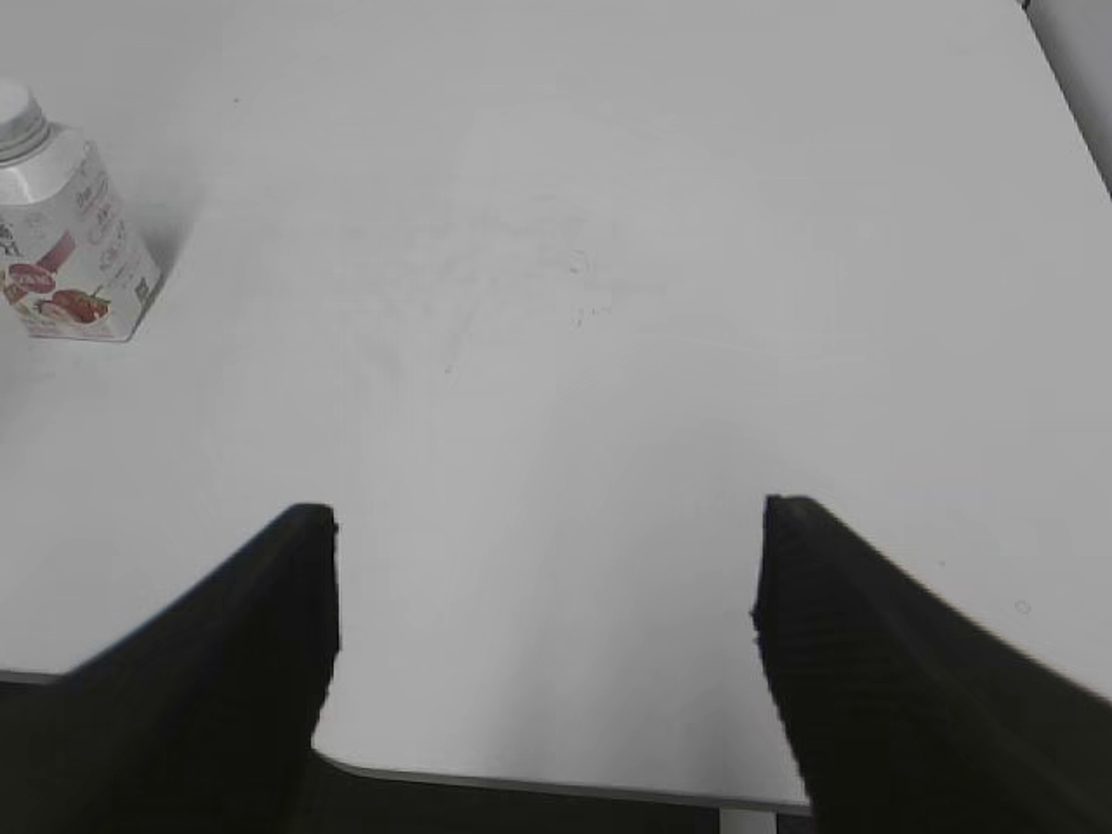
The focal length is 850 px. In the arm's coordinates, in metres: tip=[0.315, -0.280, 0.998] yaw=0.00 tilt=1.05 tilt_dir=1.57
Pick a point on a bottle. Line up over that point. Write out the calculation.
Bottle: at (79, 273)
Where the gripper would land: (542, 833)
Offset right in the image ≈ -0.218 m
Offset up in the image ≈ 0.237 m
Image right, in the arm's axes = (cos(yaw), sin(yaw)) = (cos(0.00), sin(0.00)) = (1.000, 0.000)
Image up, in the arm's axes = (-sin(yaw), cos(yaw)) = (0.000, 1.000)
Move = offset right × image right + offset up × image up = -0.218 × (1.000, 0.000) + 0.237 × (0.000, 1.000) = (-0.218, 0.237) m
New position = tip + move = (0.315, -0.280) + (-0.218, 0.237) = (0.097, -0.043) m
Length of the move = √((-0.218)² + 0.237²) = 0.322 m
Lined up to begin with (within 0.02 m)? 0.322 ≥ 0.02, so no
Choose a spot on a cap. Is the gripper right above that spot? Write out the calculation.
Cap: at (25, 129)
Where the gripper would land: (542, 833)
Offset right in the image ≈ -0.218 m
Offset up in the image ≈ 0.256 m
Image right, in the arm's axes = (cos(yaw), sin(yaw)) = (cos(0.00), sin(0.00)) = (1.000, 0.000)
Image up, in the arm's axes = (-sin(yaw), cos(yaw)) = (0.000, 1.000)
Move = offset right × image right + offset up × image up = -0.218 × (1.000, 0.000) + 0.256 × (0.000, 1.000) = (-0.218, 0.256) m
New position = tip + move = (0.315, -0.280) + (-0.218, 0.256) = (0.097, -0.024) m
Length of the move = √((-0.218)² + 0.256²) = 0.336 m
Lined up (within 0.02 m)? 0.336 ≥ 0.02, so no
